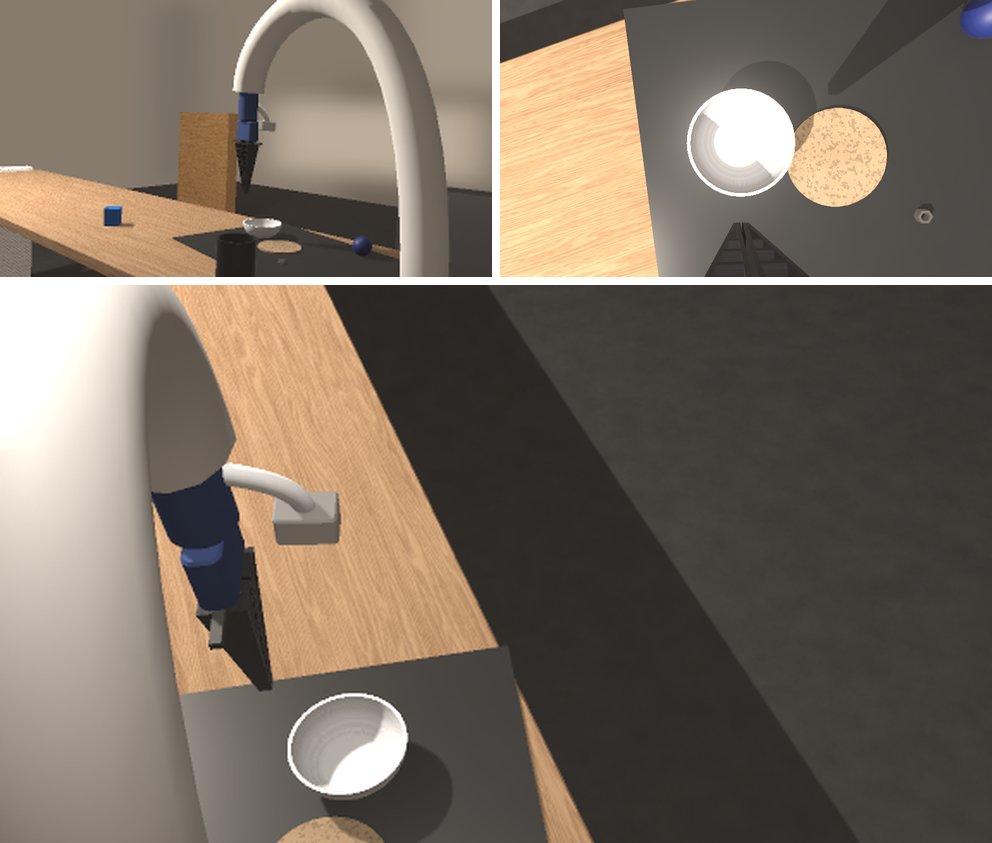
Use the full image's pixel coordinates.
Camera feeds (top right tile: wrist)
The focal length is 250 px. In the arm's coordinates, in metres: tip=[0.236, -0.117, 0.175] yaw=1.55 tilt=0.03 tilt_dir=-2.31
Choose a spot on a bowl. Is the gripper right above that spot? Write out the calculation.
Bowl: pixel (740, 142)
Spot straight below the gripper: (735, 190)
Gap right in the picture ≈ 0.007 m
Gap up in the picture ≈ 0.049 m
Picture right, in the arm's axes = (cos(yaw), sin(yaw)) = (cos(1.55), sin(1.55)) = (0.021, 1.000)
Picture up, in the arm's axes = (-sin(yaw), cos(yaw)) = (-1.000, 0.021)
Move = gap right × picture right + gap up × picture up = 0.007 × (0.021, 1.000) + 0.049 × (-1.000, 0.021) = (-0.049, 0.008) m
Target = tip + move = (0.236, -0.117) + (-0.049, 0.008) = (0.187, -0.109) m
Length of the move = √((-0.049)² + 0.008²) = 0.050 m
Lined up (within 0.02 m)? 0.050 ≥ 0.02, so no
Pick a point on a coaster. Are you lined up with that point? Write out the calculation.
Coaster: pixel (837, 157)
Spot straight below the gripper: (735, 190)
Gap right in the picture ≈ 0.104 m
Gap up in the picture ≈ 0.031 m
Picture right, in the arm's axes = (cos(yaw), sin(yaw)) = (cos(1.55), sin(1.55)) = (0.021, 1.000)
Picture up, in the arm's axes = (-sin(yaw), cos(yaw)) = (-1.000, 0.021)
Move = gap right × picture right + gap up × picture up = 0.104 × (0.021, 1.000) + 0.031 × (-1.000, 0.021) = (-0.029, 0.105) m
Target = tip + move = (0.236, -0.117) + (-0.029, 0.105) = (0.207, -0.012) m
Length of the move = √((-0.029)² + 0.105²) = 0.109 m
Lined up (within 0.02 m)? 0.109 ≥ 0.02, so no
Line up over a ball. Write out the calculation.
Ball: pixel (976, 19)
Spot straight below the gripper: (735, 190)
Gap right in the picture ≈ 0.214 m
Gap up in the picture ≈ 0.150 m
Picture right, in the arm's axes = (cos(yaw), sin(yaw)) = (cos(1.55), sin(1.55)) = (0.021, 1.000)
Picture up, in the arm's axes = (-sin(yaw), cos(yaw)) = (-1.000, 0.021)
Move = gap right × picture right + gap up × picture up = 0.214 × (0.021, 1.000) + 0.150 × (-1.000, 0.021) = (-0.146, 0.217) m
Target = tip + move = (0.236, -0.117) + (-0.146, 0.217) = (0.090, 0.100) m
Length of the move = √((-0.146)² + 0.217²) = 0.262 m
Already lined up (within 0.02 m)? 0.262 ≥ 0.02, so no
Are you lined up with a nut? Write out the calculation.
Nut: pixel (925, 218)
Spot straight below the gripper: (735, 190)
Gap right in the picture ≈ 0.194 m
Gap up in the picture ≈ -0.035 m
Picture right, in the arm's axes = (cos(yaw), sin(yaw)) = (cos(1.55), sin(1.55)) = (0.021, 1.000)
Picture up, in the arm's axes = (-sin(yaw), cos(yaw)) = (-1.000, 0.021)
Move = gap right × picture right + gap up × picture up = 0.194 × (0.021, 1.000) + (-0.035) × (-1.000, 0.021) = (0.039, 0.193) m
Target = tip + move = (0.236, -0.117) + (0.039, 0.193) = (0.275, 0.076) m
Length of the move = √(0.039² + 0.193²) = 0.197 m
Lined up (within 0.02 m)? 0.197 ≥ 0.02, so no
